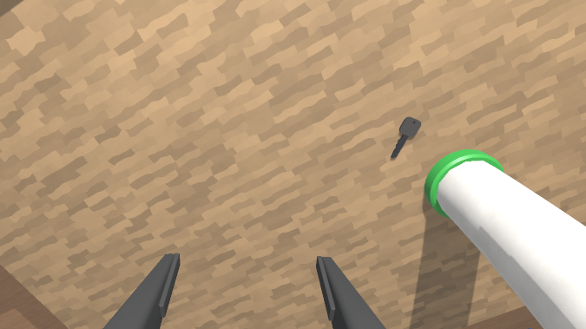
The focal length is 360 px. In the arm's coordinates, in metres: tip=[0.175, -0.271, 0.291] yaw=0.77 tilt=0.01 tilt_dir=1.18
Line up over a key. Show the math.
Key: at (406, 132)
Where the gripper would land: (248, 98)
Error right in the image ≈ 0.188 m
Error up in the image ≈ -0.036 m
Image right, in the arm's axes = (cos(yaw), sin(yaw)) = (cos(0.77), sin(0.77)) = (0.718, 0.696)
Image up, in the arm's axes = (-sin(yaw), cos(yaw)) = (-0.696, 0.718)
Move = error right × image right + error up × image up = 0.188 × (0.718, 0.696) + (-0.036) × (-0.696, 0.718) = (0.160, 0.105) m
Goal = tip + move = (0.175, -0.271) + (0.160, 0.105) = (0.335, -0.166) m
Distance to move = √(0.160² + 0.105²) = 0.191 m
Lined up before the move (within 0.02 m)? 0.191 ≥ 0.02, so no
